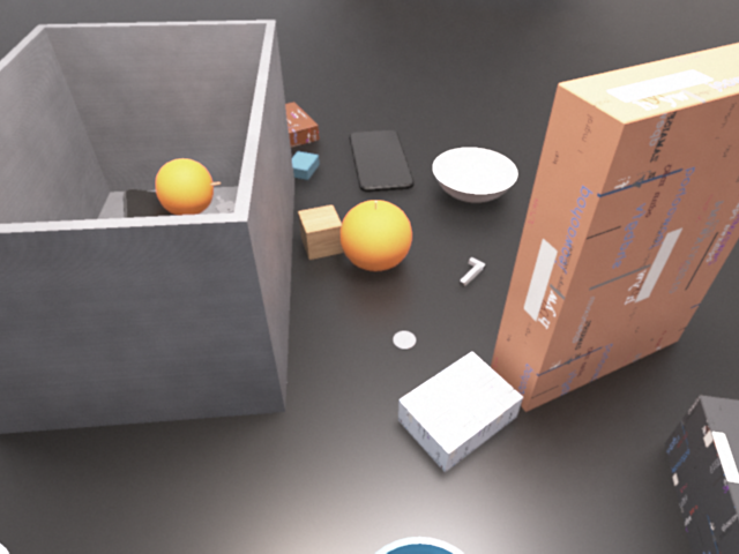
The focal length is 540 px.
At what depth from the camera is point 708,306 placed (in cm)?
59.4

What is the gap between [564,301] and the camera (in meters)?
0.397

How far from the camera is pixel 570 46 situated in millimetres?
1156

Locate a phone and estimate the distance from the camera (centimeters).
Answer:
(380,162), 80.1 centimeters

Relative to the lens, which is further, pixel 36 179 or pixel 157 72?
pixel 157 72

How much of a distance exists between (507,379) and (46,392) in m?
0.401

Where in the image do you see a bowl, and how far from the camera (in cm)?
(475, 174), 77.8 cm

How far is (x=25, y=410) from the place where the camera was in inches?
18.42

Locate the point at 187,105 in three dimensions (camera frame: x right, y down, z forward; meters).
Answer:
(-0.225, -0.213, 0.679)

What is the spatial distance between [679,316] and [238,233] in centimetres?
42.3

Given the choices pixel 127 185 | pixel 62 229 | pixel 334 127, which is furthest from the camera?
pixel 334 127

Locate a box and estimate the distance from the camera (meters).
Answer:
(458, 410), 0.462 meters

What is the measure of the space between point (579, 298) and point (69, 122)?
0.603 metres

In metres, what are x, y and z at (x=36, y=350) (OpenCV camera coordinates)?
(-0.252, 0.056, 0.418)

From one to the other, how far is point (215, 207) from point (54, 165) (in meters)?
0.188

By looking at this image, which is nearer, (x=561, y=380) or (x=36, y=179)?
(x=561, y=380)

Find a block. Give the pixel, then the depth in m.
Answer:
(304, 165), 0.776 m

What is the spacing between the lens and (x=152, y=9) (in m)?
1.323

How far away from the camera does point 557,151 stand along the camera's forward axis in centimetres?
35.6

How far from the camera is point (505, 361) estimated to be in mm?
505

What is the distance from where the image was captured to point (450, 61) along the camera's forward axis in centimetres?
109.5
